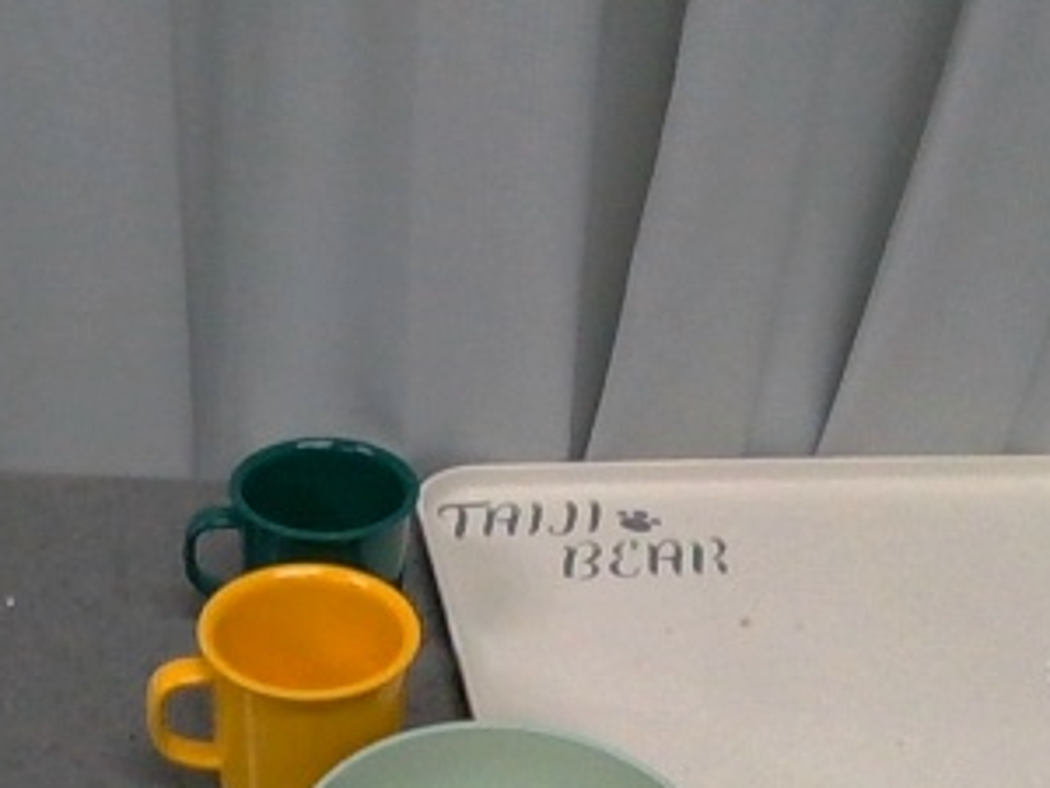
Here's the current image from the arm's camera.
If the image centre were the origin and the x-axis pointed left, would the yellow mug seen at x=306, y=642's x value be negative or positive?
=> Positive.
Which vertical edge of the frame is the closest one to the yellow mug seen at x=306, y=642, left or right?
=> Left.
